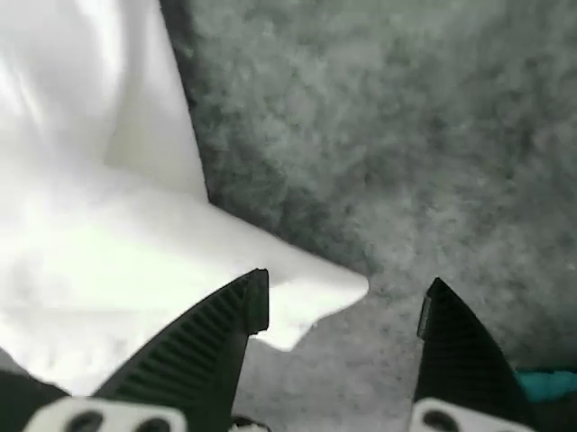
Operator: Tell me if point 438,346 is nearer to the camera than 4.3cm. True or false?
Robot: False
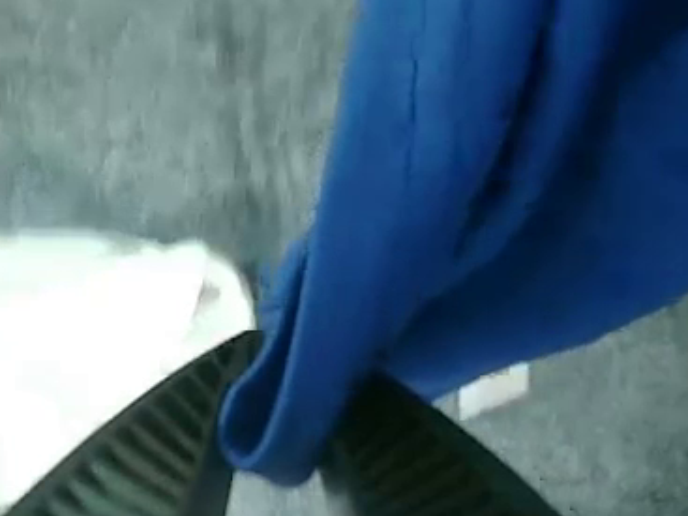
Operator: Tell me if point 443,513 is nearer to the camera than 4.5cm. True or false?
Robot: False
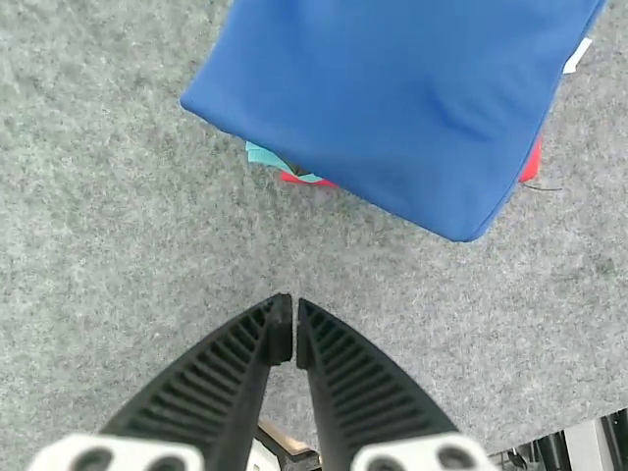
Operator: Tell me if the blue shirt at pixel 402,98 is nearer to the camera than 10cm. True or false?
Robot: False
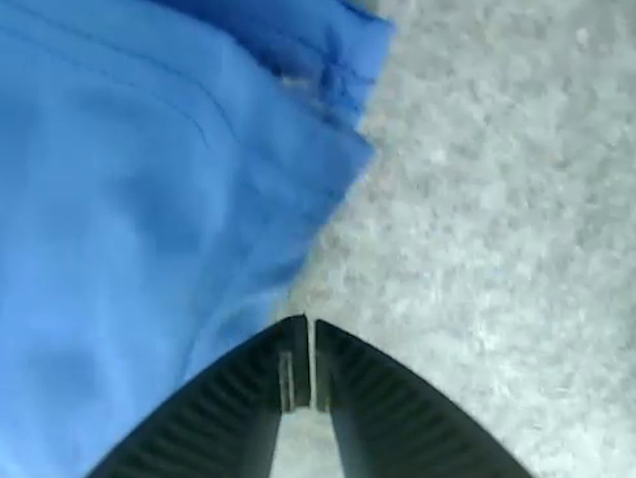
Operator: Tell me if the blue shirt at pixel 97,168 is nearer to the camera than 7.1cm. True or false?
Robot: False
